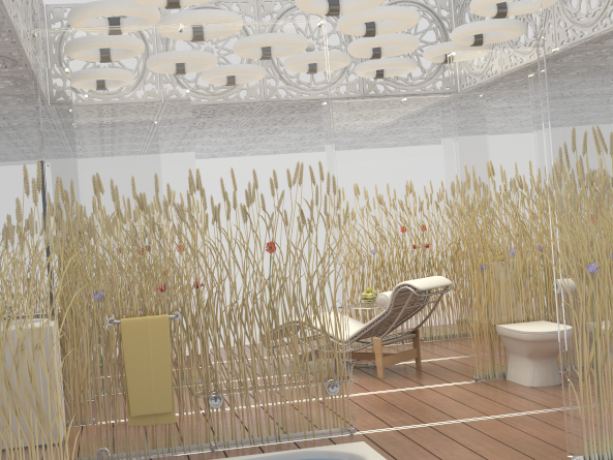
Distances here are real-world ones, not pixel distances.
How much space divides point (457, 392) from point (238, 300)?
2.17m

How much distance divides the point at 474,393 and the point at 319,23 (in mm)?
2971

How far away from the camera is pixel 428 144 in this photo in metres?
9.82

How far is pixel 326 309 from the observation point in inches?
225

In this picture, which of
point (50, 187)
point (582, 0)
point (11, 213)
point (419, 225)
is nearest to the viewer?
point (11, 213)

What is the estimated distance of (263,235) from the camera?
5.63 m

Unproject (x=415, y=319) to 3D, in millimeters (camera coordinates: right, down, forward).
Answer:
(1149, 954, 9770)

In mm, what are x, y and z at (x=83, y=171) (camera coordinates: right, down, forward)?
(-1327, -350, 5406)

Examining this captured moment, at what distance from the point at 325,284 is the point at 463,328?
4510mm

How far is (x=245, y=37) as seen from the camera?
5.62m

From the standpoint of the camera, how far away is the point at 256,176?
5627 millimetres

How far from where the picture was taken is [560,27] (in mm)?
4703

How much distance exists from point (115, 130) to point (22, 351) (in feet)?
5.77

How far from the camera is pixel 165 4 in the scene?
663 cm

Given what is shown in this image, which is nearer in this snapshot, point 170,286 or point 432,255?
point 170,286

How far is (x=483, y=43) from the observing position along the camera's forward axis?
920cm

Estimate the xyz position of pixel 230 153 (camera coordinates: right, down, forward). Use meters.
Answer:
(-0.47, -0.47, 5.59)

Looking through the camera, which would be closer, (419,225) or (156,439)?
(156,439)

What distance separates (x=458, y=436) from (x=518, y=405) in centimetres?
93

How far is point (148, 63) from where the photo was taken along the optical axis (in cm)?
550

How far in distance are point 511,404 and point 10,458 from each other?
3.53 meters

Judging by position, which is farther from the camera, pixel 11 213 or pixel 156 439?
pixel 156 439

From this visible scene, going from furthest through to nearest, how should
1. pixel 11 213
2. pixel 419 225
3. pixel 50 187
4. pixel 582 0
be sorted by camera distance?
pixel 419 225
pixel 50 187
pixel 582 0
pixel 11 213
